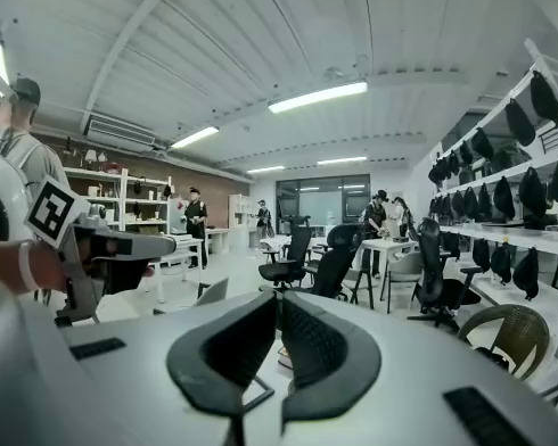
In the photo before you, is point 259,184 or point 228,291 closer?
point 228,291

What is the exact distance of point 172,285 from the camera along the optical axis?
2572 millimetres

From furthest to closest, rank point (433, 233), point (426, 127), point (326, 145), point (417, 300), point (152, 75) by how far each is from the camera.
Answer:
1. point (326, 145)
2. point (426, 127)
3. point (417, 300)
4. point (152, 75)
5. point (433, 233)

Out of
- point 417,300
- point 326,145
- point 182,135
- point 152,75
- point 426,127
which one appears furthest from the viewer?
point 326,145

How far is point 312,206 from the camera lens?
4740 mm

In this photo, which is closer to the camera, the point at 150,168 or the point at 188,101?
the point at 188,101

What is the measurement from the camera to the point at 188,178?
434.7 centimetres

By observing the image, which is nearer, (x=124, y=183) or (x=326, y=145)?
(x=124, y=183)

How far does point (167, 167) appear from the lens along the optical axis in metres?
3.832

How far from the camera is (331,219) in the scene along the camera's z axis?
15.127 feet

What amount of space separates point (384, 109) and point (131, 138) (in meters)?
4.479

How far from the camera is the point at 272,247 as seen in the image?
2.774 m

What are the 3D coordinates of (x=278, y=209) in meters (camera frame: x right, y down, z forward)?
(-0.017, -0.372, 4.860)

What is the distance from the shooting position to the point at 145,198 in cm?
316.2

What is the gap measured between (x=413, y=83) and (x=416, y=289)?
2.279 metres

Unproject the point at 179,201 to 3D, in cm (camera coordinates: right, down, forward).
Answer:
(-231.6, -46.4, 365.4)

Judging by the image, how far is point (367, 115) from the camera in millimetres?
2405

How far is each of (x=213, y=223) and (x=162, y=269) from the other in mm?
2162

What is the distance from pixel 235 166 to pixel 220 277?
3095 millimetres

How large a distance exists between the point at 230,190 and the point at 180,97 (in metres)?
3.740

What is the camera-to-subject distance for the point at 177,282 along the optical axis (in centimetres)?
268.4

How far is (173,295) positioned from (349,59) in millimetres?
3784

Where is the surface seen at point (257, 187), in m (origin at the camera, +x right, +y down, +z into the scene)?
(-0.615, -1.039, 4.884)
